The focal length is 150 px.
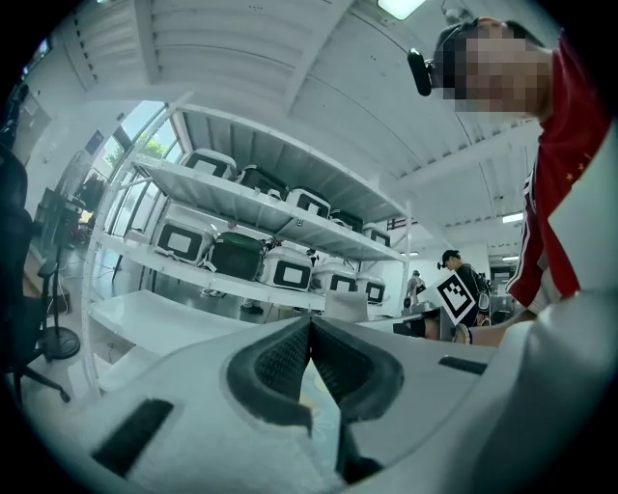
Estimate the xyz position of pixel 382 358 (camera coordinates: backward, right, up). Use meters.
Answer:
(-0.053, 0.035, -0.053)

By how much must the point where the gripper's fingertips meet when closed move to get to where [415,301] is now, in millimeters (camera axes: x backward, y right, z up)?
(-90, 169, -40)

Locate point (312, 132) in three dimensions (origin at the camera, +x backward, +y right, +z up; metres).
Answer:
(-1.532, 0.048, 1.398)

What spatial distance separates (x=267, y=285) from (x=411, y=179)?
2.449 meters

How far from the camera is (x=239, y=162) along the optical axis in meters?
1.041

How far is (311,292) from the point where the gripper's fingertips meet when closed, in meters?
0.876

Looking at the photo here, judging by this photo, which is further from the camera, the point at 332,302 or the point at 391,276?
the point at 391,276

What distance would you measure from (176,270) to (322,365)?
0.665 m

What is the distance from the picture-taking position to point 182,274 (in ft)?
1.557

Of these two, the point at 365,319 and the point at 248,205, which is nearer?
the point at 365,319

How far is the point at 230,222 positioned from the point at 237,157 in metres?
0.533

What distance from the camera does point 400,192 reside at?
2.170 metres

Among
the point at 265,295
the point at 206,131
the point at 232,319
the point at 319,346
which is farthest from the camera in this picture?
the point at 232,319

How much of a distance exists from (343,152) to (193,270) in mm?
2027

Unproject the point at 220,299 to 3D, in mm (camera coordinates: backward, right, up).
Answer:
(-2613, -1799, -1115)

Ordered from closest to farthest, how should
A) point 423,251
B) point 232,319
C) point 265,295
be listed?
point 265,295 < point 232,319 < point 423,251

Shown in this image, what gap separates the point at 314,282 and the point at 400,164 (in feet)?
7.005

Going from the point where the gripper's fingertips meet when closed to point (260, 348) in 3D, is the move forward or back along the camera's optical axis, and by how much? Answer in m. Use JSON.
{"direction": "back", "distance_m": 0.046}

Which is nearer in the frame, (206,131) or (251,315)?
(206,131)

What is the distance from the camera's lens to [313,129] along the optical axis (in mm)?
1533

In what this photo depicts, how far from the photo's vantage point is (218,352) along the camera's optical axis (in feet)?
0.181

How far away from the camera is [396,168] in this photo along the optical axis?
1.890 metres

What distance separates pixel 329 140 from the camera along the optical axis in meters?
1.626

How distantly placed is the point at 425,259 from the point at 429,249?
0.351 m

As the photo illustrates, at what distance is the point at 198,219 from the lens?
0.693 metres

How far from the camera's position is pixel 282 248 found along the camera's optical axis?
0.881 m

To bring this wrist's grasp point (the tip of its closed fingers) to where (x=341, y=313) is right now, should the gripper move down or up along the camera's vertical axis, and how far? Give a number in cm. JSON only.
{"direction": "down", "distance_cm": 4.4}
